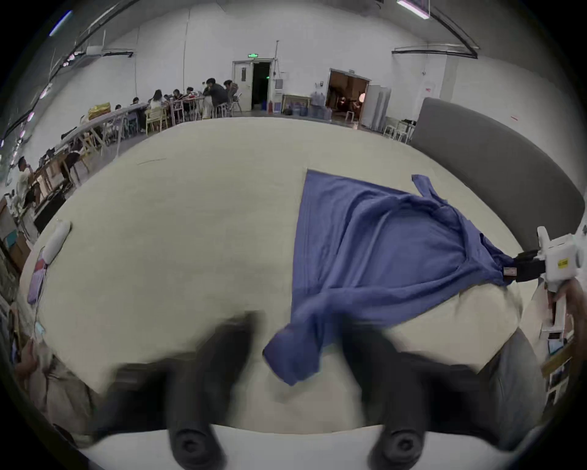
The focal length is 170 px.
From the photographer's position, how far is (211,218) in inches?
9.79

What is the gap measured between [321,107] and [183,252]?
6617 mm

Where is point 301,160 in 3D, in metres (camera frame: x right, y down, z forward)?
(0.022, -0.209, 0.456)

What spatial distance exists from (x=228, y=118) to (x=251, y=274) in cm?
129.0

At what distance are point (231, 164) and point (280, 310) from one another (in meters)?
0.37

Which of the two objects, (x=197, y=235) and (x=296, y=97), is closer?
(x=197, y=235)

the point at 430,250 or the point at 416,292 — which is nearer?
the point at 416,292

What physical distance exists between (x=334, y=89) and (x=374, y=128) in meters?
2.38

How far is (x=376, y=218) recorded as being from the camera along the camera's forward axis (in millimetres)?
286

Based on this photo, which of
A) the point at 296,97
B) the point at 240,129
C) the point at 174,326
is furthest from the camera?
the point at 296,97

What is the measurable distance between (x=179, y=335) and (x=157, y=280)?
0.07 metres

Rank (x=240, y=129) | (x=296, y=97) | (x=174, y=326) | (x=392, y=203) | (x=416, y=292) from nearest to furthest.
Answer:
(x=174, y=326) → (x=416, y=292) → (x=392, y=203) → (x=240, y=129) → (x=296, y=97)

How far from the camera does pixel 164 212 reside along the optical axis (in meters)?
0.25

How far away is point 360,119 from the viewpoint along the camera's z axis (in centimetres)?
574.8

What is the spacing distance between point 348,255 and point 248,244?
0.434 feet

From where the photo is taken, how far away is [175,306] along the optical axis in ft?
0.48

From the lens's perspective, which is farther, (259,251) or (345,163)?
(345,163)

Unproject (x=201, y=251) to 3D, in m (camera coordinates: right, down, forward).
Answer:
(-0.117, 0.021, 0.201)

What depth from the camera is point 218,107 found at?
11.395 feet

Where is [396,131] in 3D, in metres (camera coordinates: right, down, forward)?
(3.330, -3.389, 4.364)

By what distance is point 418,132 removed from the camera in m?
1.08

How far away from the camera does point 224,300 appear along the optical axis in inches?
6.38

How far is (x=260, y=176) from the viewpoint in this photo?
14.15 inches
